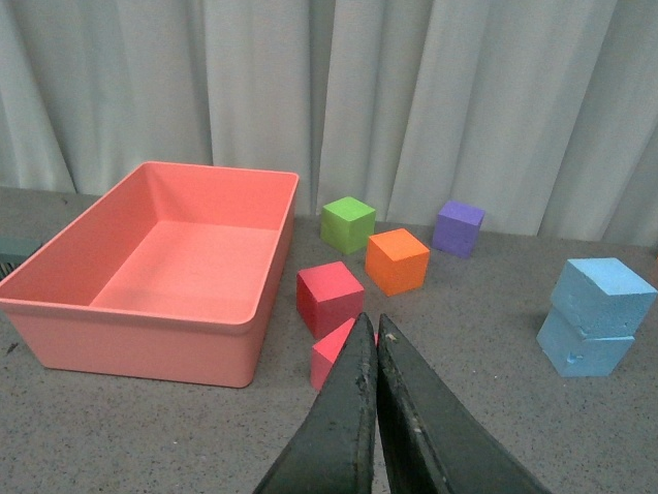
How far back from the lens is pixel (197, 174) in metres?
0.634 m

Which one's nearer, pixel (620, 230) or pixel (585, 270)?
Pixel (585, 270)

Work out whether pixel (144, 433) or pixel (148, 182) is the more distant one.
Pixel (148, 182)

